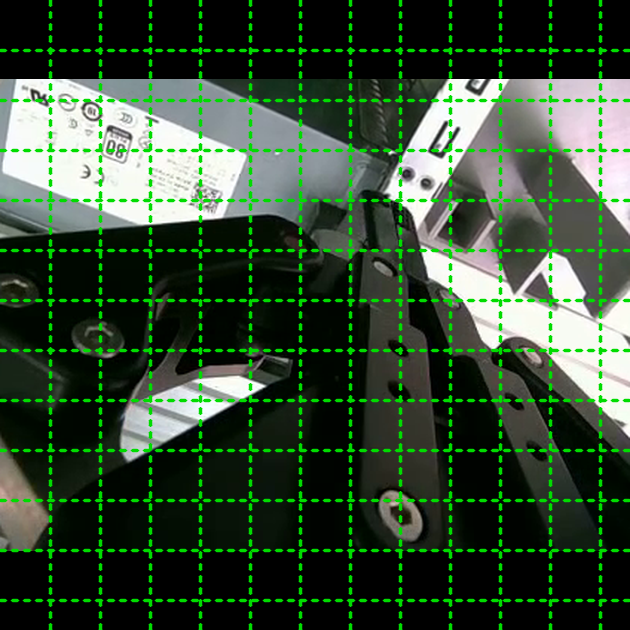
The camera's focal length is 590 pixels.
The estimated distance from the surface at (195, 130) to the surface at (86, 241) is 0.112 m.
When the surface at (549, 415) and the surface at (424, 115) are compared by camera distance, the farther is the surface at (424, 115).
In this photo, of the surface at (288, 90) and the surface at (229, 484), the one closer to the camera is the surface at (229, 484).
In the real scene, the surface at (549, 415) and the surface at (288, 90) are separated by 0.156 m, point to point.
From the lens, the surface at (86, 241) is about 0.094 m away.
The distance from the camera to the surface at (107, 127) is 0.195 m.
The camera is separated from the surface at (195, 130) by 0.194 m.
